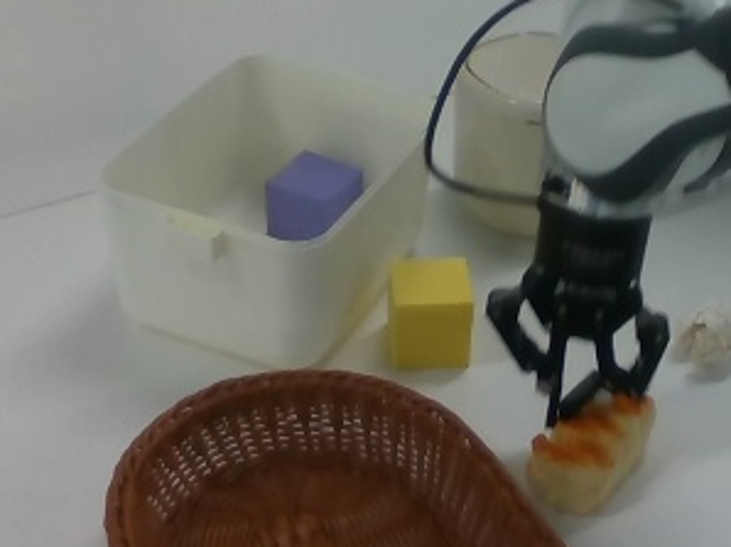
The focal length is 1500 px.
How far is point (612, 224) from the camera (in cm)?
97.1
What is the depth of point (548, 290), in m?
1.008
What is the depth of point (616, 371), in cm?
102.8
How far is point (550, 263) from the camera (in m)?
0.983
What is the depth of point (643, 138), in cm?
78.8
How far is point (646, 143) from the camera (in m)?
0.789
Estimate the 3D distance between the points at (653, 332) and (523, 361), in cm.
9.2
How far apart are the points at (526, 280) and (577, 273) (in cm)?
5.1
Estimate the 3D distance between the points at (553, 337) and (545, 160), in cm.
12.9
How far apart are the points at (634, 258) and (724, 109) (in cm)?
24.1
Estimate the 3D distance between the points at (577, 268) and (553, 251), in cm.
2.0
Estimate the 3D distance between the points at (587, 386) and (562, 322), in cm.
5.5
